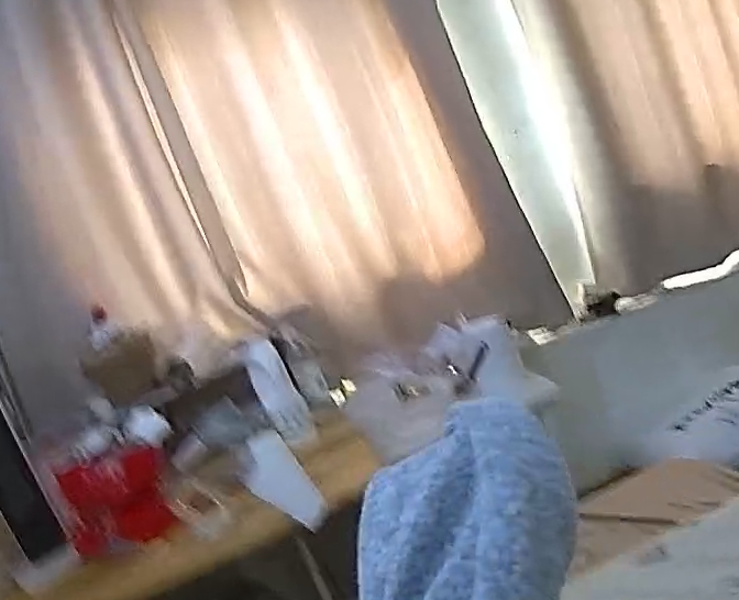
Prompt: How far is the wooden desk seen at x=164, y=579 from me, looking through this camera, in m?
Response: 1.03

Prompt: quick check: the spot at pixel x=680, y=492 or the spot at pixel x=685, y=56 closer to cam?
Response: spot at pixel x=680, y=492

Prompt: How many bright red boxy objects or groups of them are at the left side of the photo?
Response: One red cluster

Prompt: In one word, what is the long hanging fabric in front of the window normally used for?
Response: Shading

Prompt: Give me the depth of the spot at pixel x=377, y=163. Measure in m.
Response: 1.81

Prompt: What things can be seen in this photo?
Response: There are curtains over a window, a cluttered wooden surface, a red boxy item, some white papers or packages, brown cardboard and a fuzzy blue-grey fabric item.

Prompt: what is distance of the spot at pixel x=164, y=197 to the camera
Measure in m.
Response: 1.70

